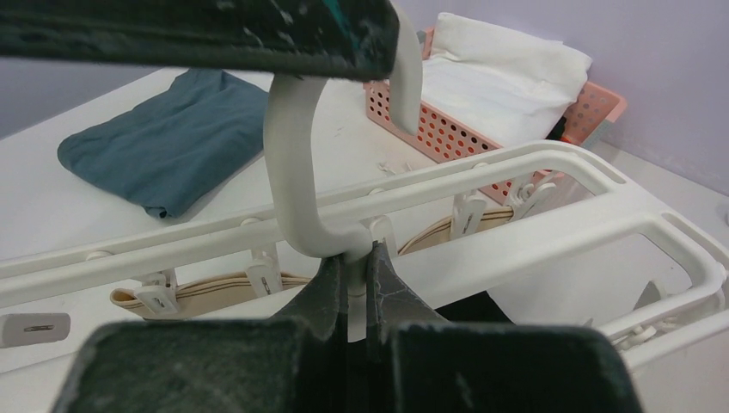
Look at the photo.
Give me the range from the camera to the spot at pixel (398, 188). [centimeters] -> 20.9 centimeters
Are the camera and the spot at pixel (514, 92) separated by more than 90 centimeters? Yes or no? -> no
what's the real distance the spot at pixel (514, 92) to the spot at pixel (200, 140)
[centimeters] -> 42.3 centimeters
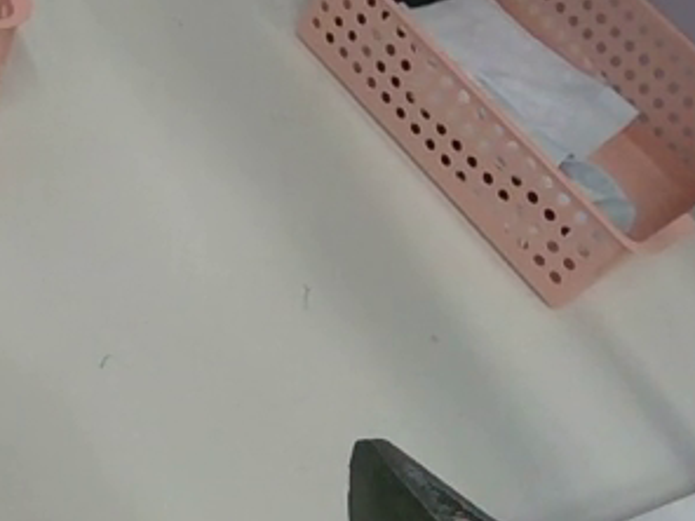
Give me the range from the camera to the spot at pixel (351, 174). [centimeters] -> 68.8 centimeters
Are the camera and the spot at pixel (536, 235) separated by more than 50 centimeters? Yes or no? -> yes
what's the real distance the spot at pixel (536, 235) to the spot at pixel (57, 271)
[centimeters] -> 30.5 centimeters
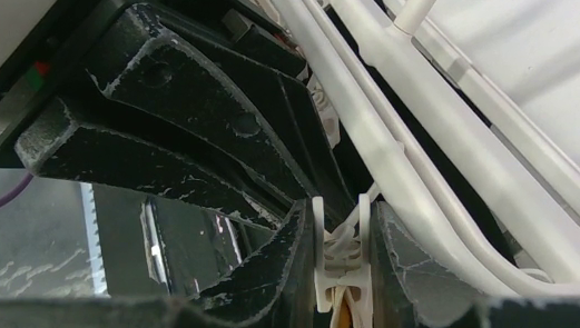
Give me the range from the camera to the spot at pixel (213, 207). [centimeters] -> 16.5 centimeters
Are the camera and the spot at pixel (40, 295) separated by more than 90 centimeters? Yes or no? -> no
what's the real distance the spot at pixel (18, 162) to the spot at pixel (40, 295)
[centimeters] -> 33.2 centimeters
